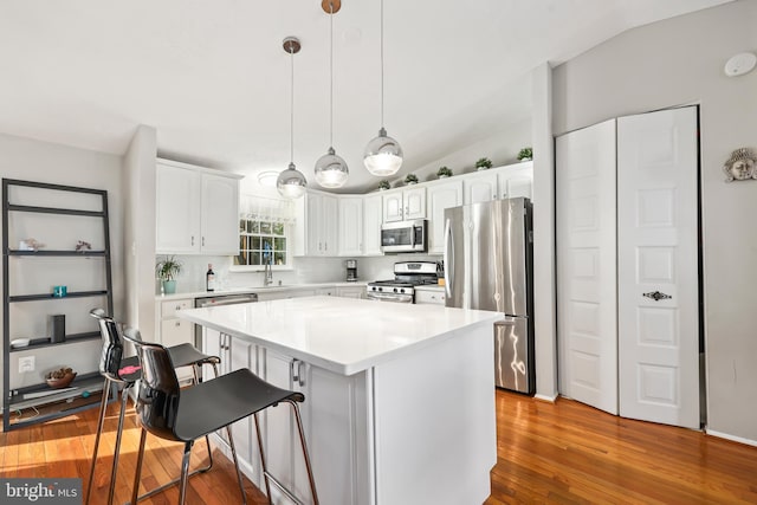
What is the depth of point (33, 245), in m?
2.982
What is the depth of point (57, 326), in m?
2.994
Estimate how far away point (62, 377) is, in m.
3.037
